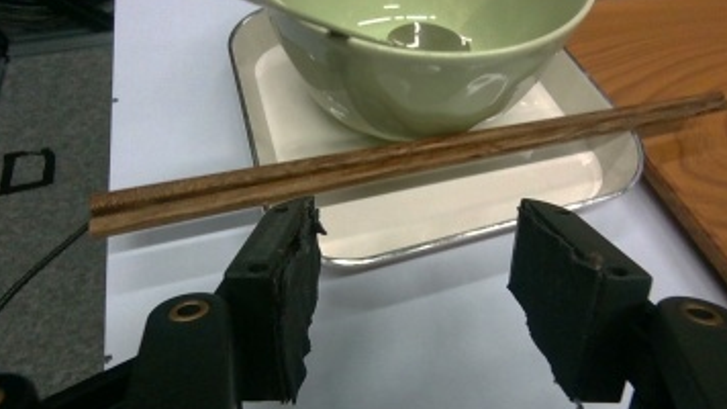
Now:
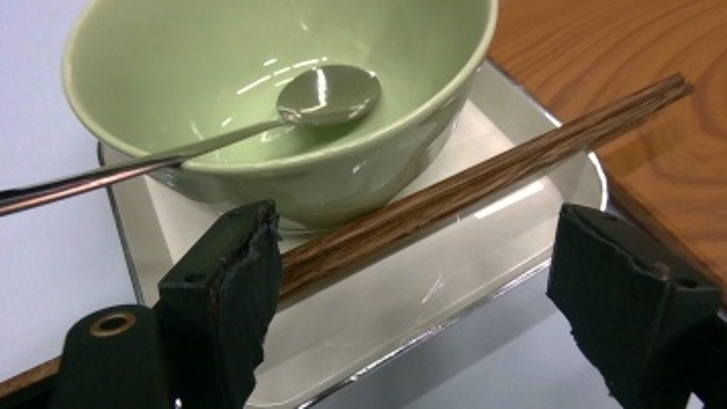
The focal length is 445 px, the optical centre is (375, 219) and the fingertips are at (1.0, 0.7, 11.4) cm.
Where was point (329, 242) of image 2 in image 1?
[417, 147]
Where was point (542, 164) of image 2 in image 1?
[594, 132]
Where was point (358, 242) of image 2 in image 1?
[440, 152]
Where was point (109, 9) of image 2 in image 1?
out of view
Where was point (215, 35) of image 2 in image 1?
out of view
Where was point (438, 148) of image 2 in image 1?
[514, 99]
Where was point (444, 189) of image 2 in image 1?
[515, 130]
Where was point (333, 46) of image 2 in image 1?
[440, 8]
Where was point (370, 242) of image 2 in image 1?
[450, 154]
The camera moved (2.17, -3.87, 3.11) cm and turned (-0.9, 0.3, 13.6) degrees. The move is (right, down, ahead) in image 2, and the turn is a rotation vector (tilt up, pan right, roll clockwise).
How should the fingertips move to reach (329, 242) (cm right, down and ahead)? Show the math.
In image 1: (417, 147)
Lens distortion: small
Without the rotation = (417, 147) rotated by (0.9, -0.3, -13.6) degrees = (396, 132)
Parallax in y = 132 - 242 = -110 px
Pixels from centre = 132 - 219 = -87 px
Depth = (focal length × move down - pixels from centre × move ahead) / parallax = (445 × (-3.87) - (-87) × 3.11) / (-110) = (-1722.15 - (-270.57)) / (-110) = -1451.58 / (-110) = 13.2 cm
Right of the camera = (x - centre x) × depth / focal length = (329 - 375) × 13.2 / 445 = -1.4 cm
Down from the camera = (y - centre y) × depth / focal length = (242 - 219) × 13.2 / 445 = 0.7 cm
Offset = (right, down, depth) - fingertips = (-1.4, 0.7, 13.2) - (1.0, 0.7, 11.4) = (-2.4, 0.0, 1.8) cm
Between the fingers? no
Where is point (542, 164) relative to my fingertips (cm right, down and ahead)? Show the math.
In image 1: (594, 132)
Lens distortion: small
Without the rotation = (594, 132) rotated by (0.9, -0.3, -13.6) degrees = (565, 76)
Parallax in y = 76 - 164 = -88 px
Pixels from centre = 76 - 219 = -143 px
Depth = (focal length × move down - pixels from centre × move ahead) / parallax = (445 × (-3.87) - (-143) × 3.11) / (-88) = (-1722.15 - (-444.73)) / (-88) = -1277.42 / (-88) = 14.5 cm
Right of the camera = (x - centre x) × depth / focal length = (542 - 375) × 14.5 / 445 = 5.4 cm
Down from the camera = (y - centre y) × depth / focal length = (164 - 219) × 14.5 / 445 = -1.8 cm
Offset = (right, down, depth) - fingertips = (5.4, -1.8, 14.5) - (1.0, 0.7, 11.4) = (4.4, -2.5, 3.1) cm
Between the fingers? no
